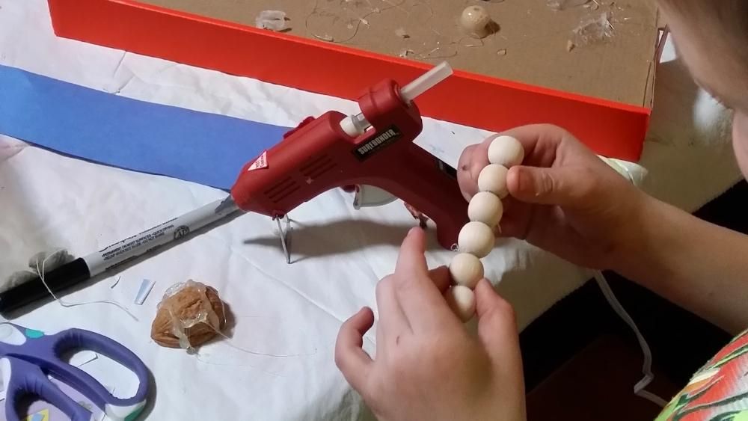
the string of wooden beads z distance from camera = 58 centimeters
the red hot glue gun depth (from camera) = 61 centimeters
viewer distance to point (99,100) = 72 centimeters
